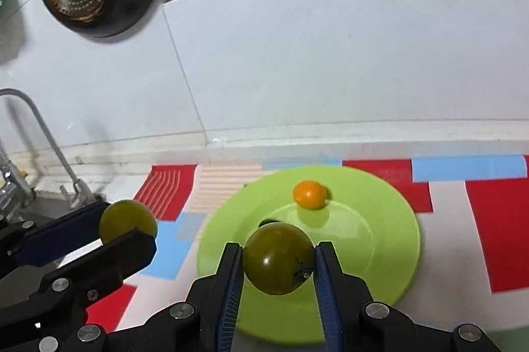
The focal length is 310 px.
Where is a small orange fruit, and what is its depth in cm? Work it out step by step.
Position in the image: (310, 195)
Opposite edges: (292, 195), (330, 195)
Size in pixels = 330 - 292 = 38 px
Real size: about 4.1 cm
Distance = focal length * real size / size in pixels = 310 * 4.1 / 38 = 33.4 cm
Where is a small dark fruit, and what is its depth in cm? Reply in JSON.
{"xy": [272, 228], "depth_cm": 11.4}
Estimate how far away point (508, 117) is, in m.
0.308
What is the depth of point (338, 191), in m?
0.350
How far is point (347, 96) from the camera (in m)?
0.352
